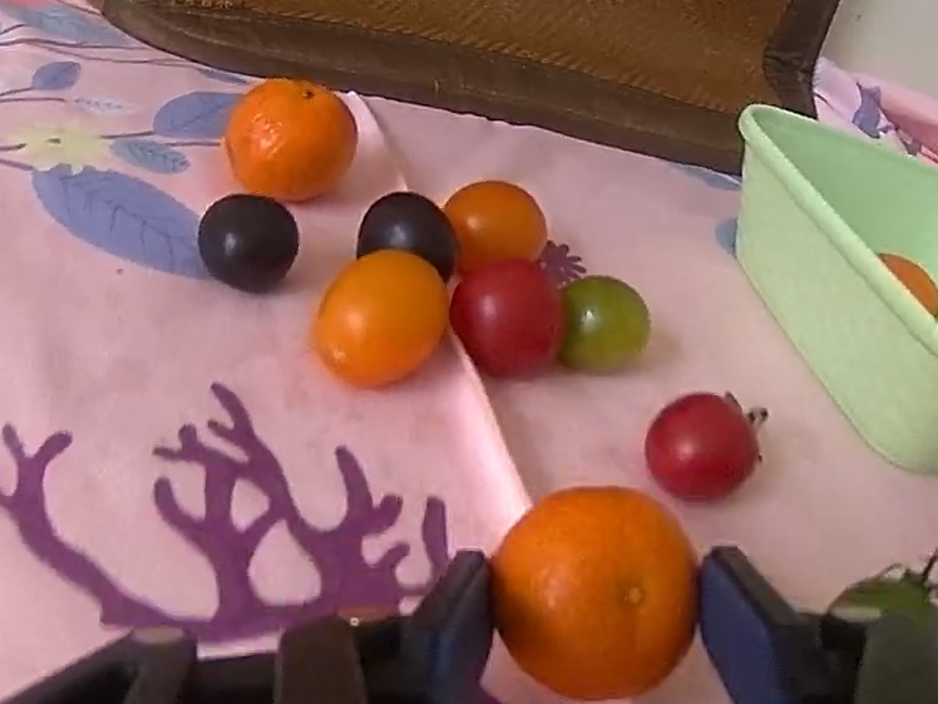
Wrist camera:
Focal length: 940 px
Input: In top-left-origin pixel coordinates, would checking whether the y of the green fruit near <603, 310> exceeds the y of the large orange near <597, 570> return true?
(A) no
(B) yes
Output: A
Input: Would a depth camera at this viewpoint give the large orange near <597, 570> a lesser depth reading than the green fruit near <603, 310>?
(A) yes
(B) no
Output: A
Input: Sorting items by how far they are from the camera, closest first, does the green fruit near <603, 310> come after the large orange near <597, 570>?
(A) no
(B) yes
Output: B
